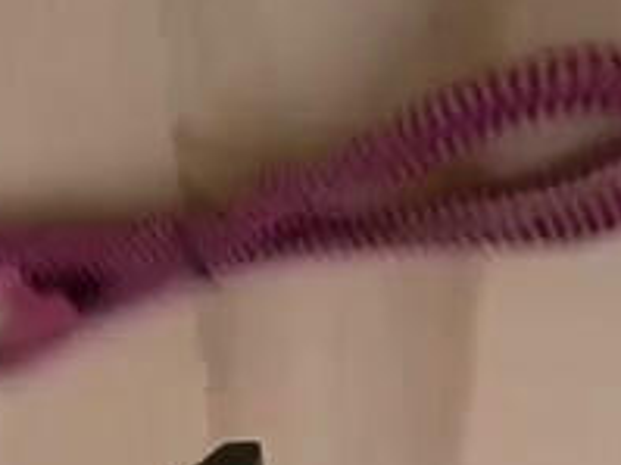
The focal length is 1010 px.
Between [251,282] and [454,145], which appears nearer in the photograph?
[454,145]

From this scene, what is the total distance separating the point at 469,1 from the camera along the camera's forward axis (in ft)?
0.457

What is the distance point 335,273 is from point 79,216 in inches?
1.79

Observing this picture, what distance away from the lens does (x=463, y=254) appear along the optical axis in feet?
0.523

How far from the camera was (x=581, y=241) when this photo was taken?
0.152 metres

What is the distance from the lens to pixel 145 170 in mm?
168

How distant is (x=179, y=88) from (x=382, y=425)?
0.230 ft

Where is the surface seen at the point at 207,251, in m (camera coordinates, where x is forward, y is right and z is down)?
(0.165, -0.016, 0.003)

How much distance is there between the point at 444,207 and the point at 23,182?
0.073m

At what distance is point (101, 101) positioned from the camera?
0.163 m

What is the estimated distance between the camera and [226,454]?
0.328ft

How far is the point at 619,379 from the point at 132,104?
91 mm

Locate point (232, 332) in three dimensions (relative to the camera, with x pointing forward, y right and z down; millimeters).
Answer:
(180, -14, 18)

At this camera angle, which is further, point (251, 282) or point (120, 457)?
point (120, 457)

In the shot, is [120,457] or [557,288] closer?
[557,288]

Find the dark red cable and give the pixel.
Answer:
(285,207)

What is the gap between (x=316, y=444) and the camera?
188 mm

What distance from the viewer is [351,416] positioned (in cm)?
18.3
